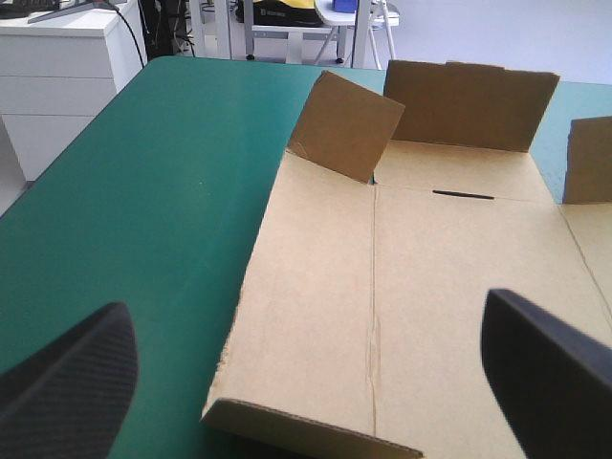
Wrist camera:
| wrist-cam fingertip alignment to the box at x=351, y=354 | 3 cm right, 13 cm down |
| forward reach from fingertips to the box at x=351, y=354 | 15 cm |
